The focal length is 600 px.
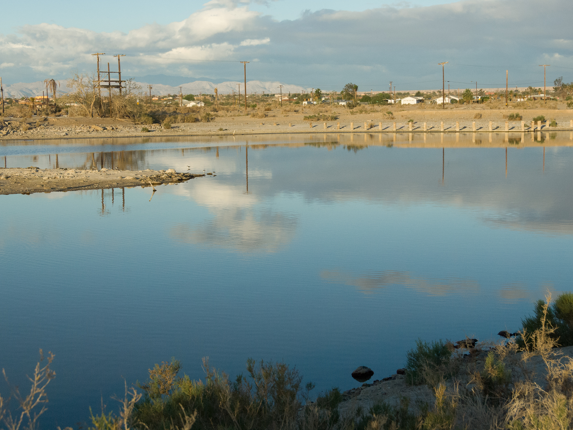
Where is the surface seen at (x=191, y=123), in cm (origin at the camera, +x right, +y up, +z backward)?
(-829, 800, -5201)

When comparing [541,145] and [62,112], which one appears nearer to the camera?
[541,145]

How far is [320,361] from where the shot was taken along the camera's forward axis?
5638 millimetres

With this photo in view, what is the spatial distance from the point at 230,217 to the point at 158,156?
15.8 meters

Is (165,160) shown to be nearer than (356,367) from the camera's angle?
No

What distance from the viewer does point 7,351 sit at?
19.0 ft

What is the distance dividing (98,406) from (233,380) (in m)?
1.14

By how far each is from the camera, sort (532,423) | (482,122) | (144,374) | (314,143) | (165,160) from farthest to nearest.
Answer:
(482,122)
(314,143)
(165,160)
(144,374)
(532,423)

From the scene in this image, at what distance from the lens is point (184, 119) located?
2121 inches

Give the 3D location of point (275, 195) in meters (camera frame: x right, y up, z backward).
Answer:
(-0.30, 0.53, -15.79)

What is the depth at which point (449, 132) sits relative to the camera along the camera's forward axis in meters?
40.1

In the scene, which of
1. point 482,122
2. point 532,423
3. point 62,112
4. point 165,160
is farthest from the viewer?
point 62,112

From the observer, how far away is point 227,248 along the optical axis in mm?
9964

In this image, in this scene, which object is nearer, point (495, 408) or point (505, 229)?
point (495, 408)

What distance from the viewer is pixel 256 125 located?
1953 inches

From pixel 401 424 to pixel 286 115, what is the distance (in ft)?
181

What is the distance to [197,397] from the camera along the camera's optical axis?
4.01m

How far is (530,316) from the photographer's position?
6.57 metres

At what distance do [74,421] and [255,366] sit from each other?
1.64m

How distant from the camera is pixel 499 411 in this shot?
4001 mm

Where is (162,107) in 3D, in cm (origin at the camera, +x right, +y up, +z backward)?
(-1369, 1184, -6570)

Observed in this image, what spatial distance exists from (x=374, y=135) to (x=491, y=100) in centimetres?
4206

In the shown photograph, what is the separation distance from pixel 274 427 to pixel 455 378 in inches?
71.3
